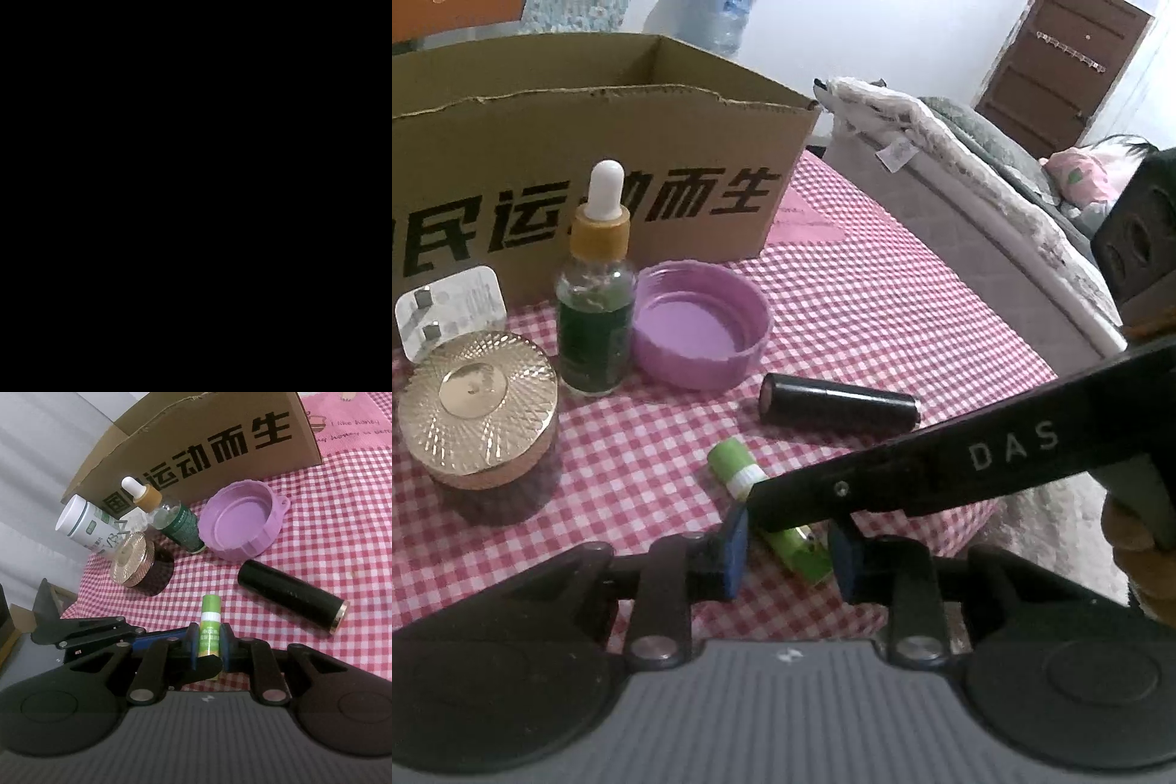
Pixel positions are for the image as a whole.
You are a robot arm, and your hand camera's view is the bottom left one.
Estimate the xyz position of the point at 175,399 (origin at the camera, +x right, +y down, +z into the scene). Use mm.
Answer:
(-39, -315, 281)

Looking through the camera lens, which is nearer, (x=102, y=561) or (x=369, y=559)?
(x=369, y=559)

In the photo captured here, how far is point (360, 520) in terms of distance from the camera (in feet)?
0.419

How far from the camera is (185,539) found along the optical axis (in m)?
0.199

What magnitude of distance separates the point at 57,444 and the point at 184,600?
1341mm

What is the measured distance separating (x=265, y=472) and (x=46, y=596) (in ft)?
2.802

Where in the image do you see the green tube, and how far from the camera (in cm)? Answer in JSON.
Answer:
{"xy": [210, 630], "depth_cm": 13.9}

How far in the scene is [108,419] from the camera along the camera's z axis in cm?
113.9

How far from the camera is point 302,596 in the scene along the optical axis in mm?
124

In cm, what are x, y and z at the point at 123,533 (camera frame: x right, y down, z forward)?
(-8.0, -5.9, 23.3)

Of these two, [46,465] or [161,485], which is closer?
[161,485]

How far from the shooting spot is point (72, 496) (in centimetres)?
24.1

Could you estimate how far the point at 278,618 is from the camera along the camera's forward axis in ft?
0.485

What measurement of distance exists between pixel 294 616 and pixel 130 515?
18.8 cm

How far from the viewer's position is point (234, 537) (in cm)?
19.1

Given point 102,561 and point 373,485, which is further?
point 102,561

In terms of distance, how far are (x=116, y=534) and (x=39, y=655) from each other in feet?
0.585

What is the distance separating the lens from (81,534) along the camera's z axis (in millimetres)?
239
